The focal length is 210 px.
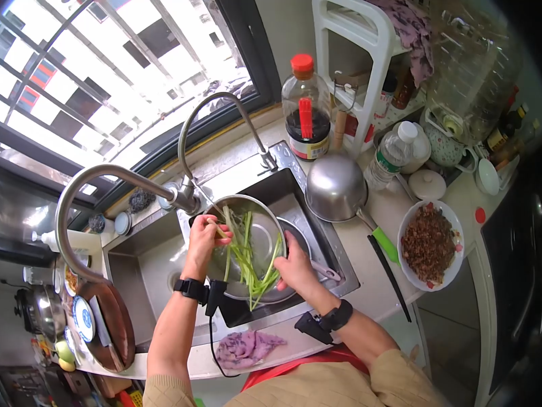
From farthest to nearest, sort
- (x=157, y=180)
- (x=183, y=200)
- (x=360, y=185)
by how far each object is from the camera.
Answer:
(x=157, y=180), (x=183, y=200), (x=360, y=185)

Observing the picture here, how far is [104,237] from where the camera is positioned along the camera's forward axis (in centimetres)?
56.9

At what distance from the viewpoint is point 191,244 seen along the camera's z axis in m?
0.38

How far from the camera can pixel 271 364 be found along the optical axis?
0.38m

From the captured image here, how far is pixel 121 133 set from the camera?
2.141 feet

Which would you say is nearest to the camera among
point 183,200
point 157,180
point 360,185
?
point 360,185

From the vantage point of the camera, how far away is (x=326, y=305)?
0.31m

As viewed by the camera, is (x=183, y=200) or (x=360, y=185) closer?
(x=360, y=185)

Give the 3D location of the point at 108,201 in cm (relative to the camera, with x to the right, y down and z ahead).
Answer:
(-53.0, -1.0, 53.4)

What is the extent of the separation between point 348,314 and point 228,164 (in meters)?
0.46

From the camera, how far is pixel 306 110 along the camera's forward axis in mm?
322

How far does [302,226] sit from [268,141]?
0.28 m

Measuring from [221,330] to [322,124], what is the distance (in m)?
0.54

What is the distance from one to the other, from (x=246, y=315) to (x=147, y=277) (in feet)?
1.44

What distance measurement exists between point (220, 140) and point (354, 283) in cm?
49.6

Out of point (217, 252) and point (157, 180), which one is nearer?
point (217, 252)

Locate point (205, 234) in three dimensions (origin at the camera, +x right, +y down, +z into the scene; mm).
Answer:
(-129, 61, 394)

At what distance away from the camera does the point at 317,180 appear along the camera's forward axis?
0.41 m

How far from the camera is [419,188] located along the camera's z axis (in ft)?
1.30

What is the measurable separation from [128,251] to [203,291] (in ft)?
1.85

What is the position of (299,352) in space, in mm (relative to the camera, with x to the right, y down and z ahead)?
(72, 336, 382)

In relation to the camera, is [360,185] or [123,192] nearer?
[360,185]

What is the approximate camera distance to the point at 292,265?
35.1 cm
